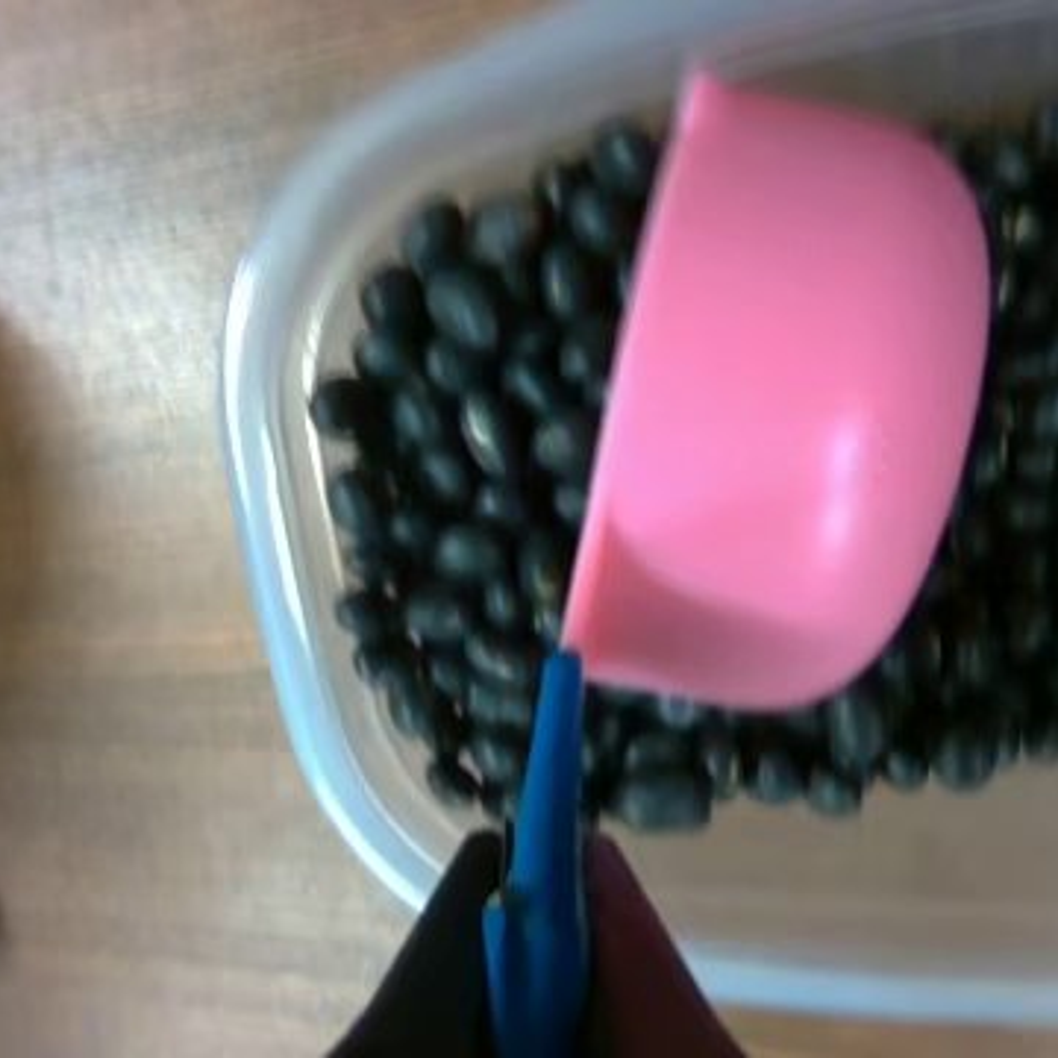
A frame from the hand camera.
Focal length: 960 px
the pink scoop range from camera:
108 millimeters
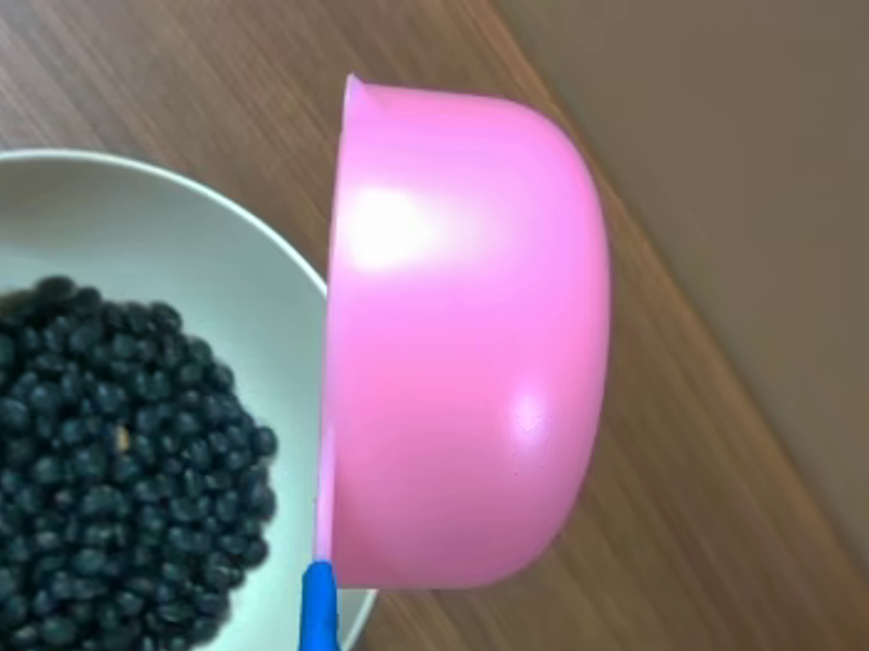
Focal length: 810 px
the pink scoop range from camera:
103 millimeters
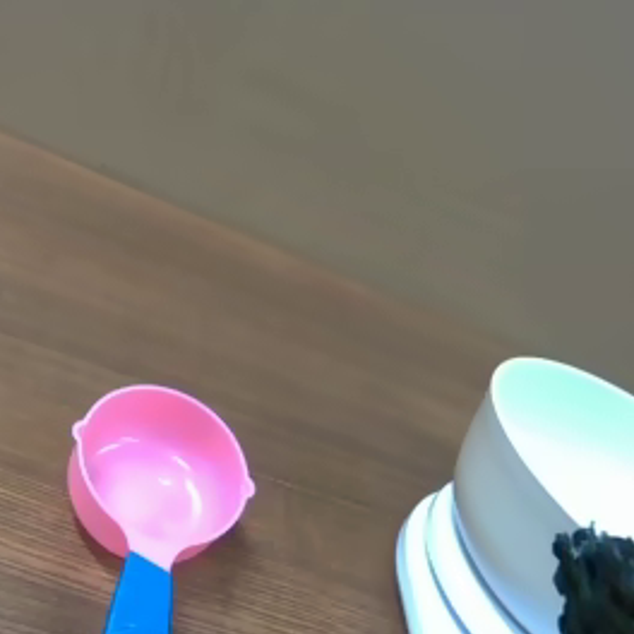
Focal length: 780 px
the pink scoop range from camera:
340 millimeters
